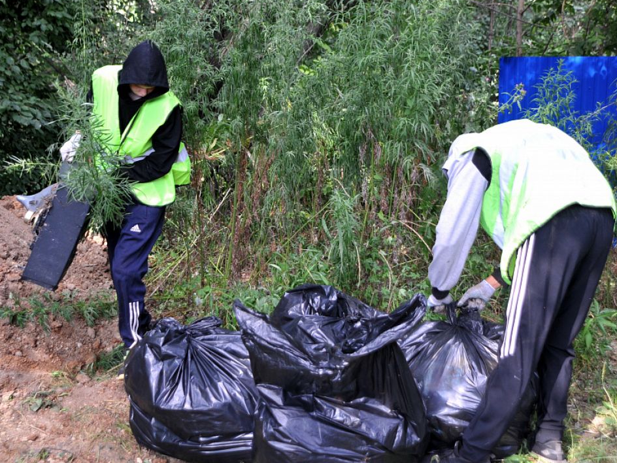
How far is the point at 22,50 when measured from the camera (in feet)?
20.3

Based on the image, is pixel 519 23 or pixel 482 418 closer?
pixel 482 418

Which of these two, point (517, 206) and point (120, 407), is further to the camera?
point (120, 407)

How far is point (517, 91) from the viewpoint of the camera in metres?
4.61

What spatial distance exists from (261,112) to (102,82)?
1.06m

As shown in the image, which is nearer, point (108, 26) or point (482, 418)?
point (482, 418)

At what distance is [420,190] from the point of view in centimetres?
373

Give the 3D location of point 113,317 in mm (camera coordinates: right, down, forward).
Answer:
(-1274, 561, 3941)

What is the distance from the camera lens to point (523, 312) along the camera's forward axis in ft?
7.91

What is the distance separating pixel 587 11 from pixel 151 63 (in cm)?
576

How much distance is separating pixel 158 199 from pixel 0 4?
3.95 m

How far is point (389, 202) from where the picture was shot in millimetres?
3700

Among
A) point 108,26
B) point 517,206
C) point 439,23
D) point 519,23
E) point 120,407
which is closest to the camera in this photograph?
point 517,206

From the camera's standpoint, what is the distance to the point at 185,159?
3.53m

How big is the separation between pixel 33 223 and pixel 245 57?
5.24ft

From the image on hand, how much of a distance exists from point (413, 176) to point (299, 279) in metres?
0.90

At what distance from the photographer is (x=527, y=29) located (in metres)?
8.50

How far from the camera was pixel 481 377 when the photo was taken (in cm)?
263

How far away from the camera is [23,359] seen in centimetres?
337

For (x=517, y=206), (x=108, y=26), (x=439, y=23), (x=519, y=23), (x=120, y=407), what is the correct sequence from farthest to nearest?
(x=519, y=23)
(x=108, y=26)
(x=439, y=23)
(x=120, y=407)
(x=517, y=206)

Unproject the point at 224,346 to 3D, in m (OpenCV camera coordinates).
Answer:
(-0.39, 0.54, 2.82)

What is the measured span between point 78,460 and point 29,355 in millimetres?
1046

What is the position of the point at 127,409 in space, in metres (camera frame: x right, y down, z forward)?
(-0.90, 0.89, 3.01)
